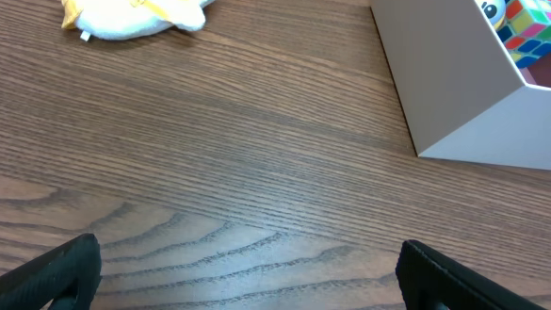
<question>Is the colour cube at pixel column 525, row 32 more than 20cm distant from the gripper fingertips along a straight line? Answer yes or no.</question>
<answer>yes</answer>
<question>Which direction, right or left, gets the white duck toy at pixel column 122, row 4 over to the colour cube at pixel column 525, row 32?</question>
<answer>right</answer>
